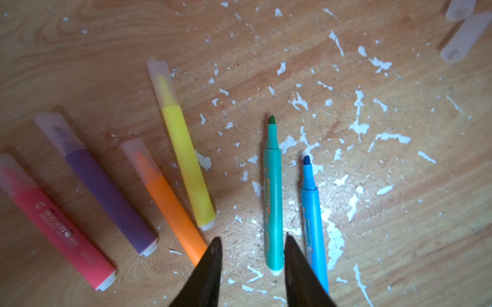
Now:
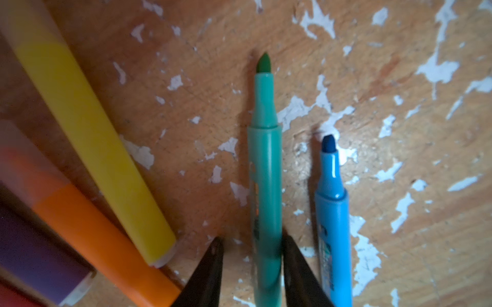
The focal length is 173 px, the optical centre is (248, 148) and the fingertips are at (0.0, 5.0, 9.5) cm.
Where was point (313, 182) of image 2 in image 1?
[299, 183]
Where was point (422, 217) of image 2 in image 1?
[365, 211]
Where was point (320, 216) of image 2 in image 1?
[303, 202]
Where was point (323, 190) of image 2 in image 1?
[304, 186]
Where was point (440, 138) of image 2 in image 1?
[367, 162]
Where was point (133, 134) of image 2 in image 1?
[202, 150]
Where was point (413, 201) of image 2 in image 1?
[358, 199]
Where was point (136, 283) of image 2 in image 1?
[190, 240]
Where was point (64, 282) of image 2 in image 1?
[145, 240]
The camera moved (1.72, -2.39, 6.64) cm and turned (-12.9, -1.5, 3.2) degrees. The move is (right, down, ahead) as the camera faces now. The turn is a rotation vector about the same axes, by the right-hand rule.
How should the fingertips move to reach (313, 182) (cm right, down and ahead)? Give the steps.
Match in image 1: (299, 183)
Lens distortion: small
Corrected for the turn = (299, 183) rotated by (12.9, 1.5, -3.2) degrees = (304, 141)
Disparity in y = 141 − 182 = -41 px
Pixels from centre = 141 − 148 = -7 px
Depth = (focal length × move down − pixels from centre × move ahead) ÷ disparity = (173 × (-2.39) − (-7) × 6.64) ÷ (-41) = (-413.47 − (-46.48)) ÷ (-41) = -366.99 ÷ (-41) = 9.0 cm
Right of the camera ≈ 3.3 cm
Down from the camera ≈ 1.6 cm
From the fingertips = (right, down, depth) − fingertips = (3.3, 1.6, 9.0) − (0.0, 5.0, 9.5) = (3.3, -3.4, -0.5) cm
Is that point where the fingertips would close? no
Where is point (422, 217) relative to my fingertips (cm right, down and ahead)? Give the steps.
Match in image 1: (365, 211)
Lens distortion: small
Corrected for the turn = (365, 211) rotated by (12.9, 1.5, -3.2) degrees = (368, 164)
Disparity in x = 368 − 422 = -54 px
Pixels from centre = 368 − 248 = 120 px
Depth = (focal length × move right − pixels from centre × move ahead) ÷ disparity = (173 × 1.72 − 120 × 6.64) ÷ (-54) = (297.56 − 796.8) ÷ (-54) = -499.24 ÷ (-54) = 9.2 cm
Right of the camera ≈ 9.3 cm
Down from the camera ≈ 3.5 cm
From the fingertips = (right, down, depth) − fingertips = (9.3, 3.5, 9.2) − (0.0, 5.0, 9.5) = (9.3, -1.5, -0.3) cm
Is that point where the fingertips would close? no
